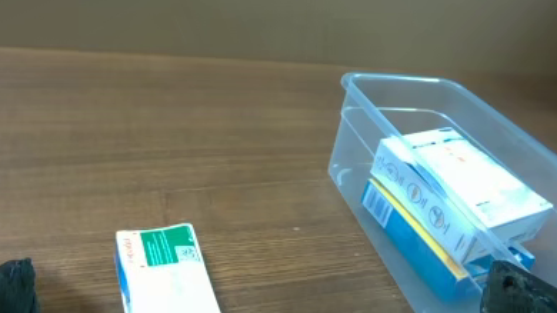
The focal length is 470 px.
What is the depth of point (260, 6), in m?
0.614
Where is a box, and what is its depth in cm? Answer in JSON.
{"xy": [419, 182], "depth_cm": 33.2}
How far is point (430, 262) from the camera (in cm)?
33.3
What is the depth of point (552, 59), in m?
0.834
